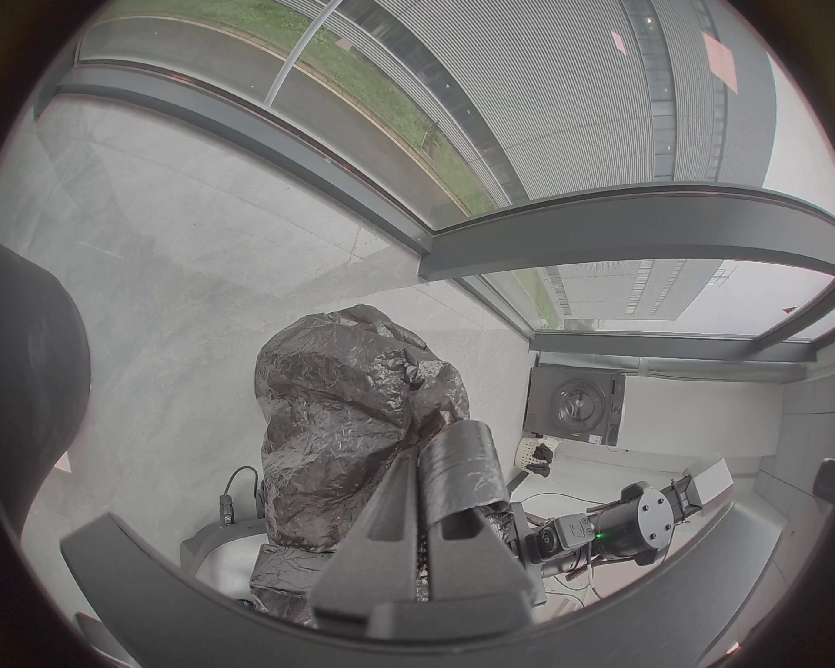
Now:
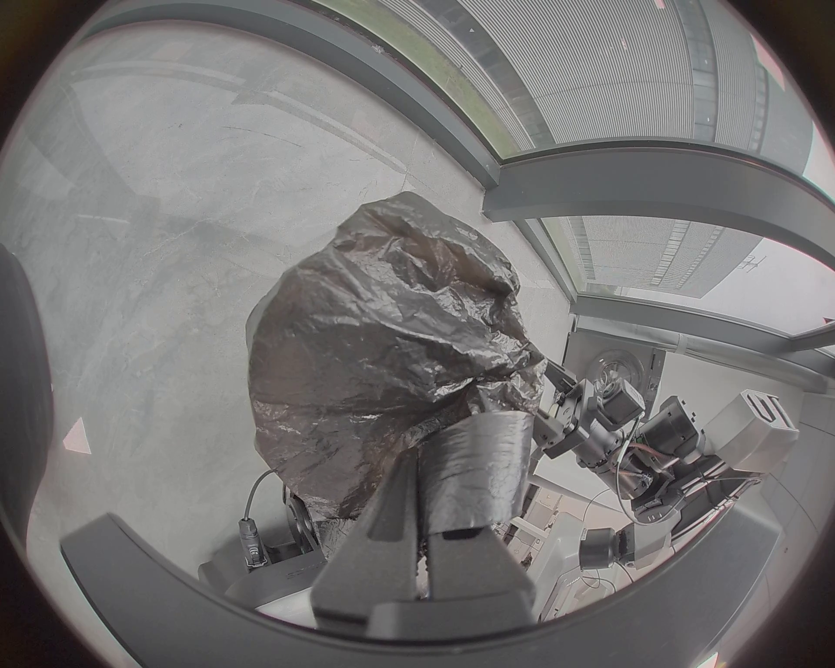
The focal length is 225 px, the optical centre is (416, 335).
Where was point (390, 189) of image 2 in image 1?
[341, 264]
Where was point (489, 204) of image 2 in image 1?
[425, 267]
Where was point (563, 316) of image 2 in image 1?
[520, 354]
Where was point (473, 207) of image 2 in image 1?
[410, 272]
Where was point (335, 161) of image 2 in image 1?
[299, 251]
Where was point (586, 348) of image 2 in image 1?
[549, 381]
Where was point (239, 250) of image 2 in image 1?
[236, 312]
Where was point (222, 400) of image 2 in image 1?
[218, 410]
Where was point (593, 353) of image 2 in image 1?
[556, 386]
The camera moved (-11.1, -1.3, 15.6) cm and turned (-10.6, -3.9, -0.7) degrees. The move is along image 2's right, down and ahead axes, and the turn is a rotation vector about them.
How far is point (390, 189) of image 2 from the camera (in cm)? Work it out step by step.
In image 1: (341, 264)
Lens distortion: too large to triangulate
Depth by eye ≈ 34.5 cm
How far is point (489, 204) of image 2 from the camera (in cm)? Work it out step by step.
In image 1: (425, 267)
Lens distortion: too large to triangulate
Depth by eye ≈ 48.9 cm
